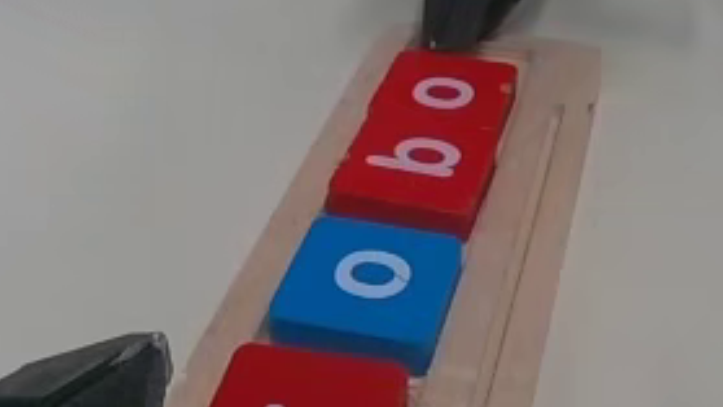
Set the gripper width for the blue block @ (369, 289): how wide is it? Answer in cm. Roughly is fine. Just the number.
3

